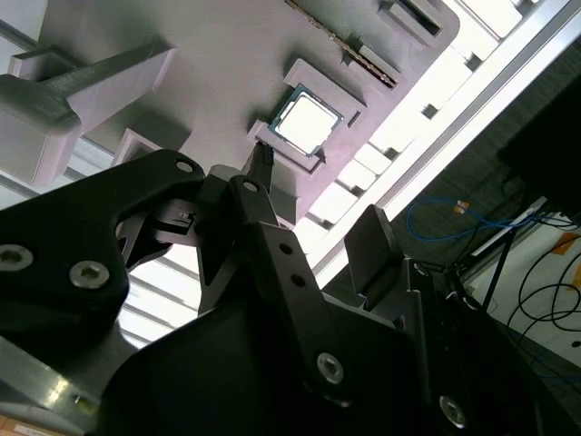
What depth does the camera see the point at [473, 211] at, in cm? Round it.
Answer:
It's about 129 centimeters away.
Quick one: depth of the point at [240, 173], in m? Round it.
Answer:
It's 0.13 meters away.
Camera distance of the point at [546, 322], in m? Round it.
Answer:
Approximately 1.41 meters.
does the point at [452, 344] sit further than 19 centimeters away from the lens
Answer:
no
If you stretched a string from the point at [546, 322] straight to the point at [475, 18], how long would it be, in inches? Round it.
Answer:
Roughly 62 inches in a straight line.
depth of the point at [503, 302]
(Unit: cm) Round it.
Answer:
Somewhere near 135 centimeters.
